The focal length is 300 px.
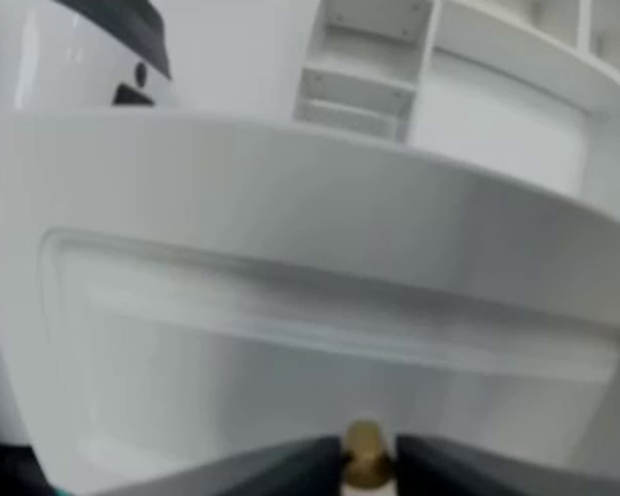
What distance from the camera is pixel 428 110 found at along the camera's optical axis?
0.83 meters

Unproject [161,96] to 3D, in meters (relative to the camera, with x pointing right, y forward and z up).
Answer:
(-0.346, 0.663, 0.351)

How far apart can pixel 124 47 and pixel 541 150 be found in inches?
44.10

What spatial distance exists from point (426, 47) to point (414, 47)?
0.17m

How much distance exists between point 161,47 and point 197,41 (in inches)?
12.23

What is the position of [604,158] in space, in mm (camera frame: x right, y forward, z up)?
(916, 697, 324)

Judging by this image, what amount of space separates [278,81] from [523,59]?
2.291ft

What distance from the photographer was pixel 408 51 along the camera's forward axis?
80.7 centimetres

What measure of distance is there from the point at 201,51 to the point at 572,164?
4.071 feet

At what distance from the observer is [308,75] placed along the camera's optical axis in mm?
663

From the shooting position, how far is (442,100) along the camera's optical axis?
819 mm

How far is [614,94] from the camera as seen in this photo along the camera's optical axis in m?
0.59

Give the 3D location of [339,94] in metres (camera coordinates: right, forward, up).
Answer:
(0.065, 0.751, 0.396)

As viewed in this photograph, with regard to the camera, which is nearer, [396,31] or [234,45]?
[396,31]

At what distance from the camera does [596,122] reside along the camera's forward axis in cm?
73.7

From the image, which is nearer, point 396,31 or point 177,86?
point 396,31

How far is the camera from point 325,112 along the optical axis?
858 mm

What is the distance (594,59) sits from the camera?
53.6cm

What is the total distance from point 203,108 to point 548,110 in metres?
1.08

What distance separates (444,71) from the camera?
0.81 meters
